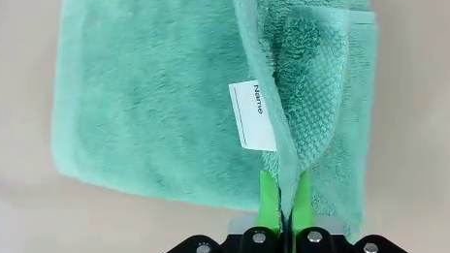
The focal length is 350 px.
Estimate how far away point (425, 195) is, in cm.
27.2
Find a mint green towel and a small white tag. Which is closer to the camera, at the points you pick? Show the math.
Mint green towel: pixel (164, 25), depth ≈ 22.3 cm
Small white tag: pixel (255, 127), depth ≈ 13.8 cm
Compare the depths: 13.8 < 22.3
Closer to the camera: small white tag
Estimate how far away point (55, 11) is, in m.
0.219
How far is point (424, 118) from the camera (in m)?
0.256
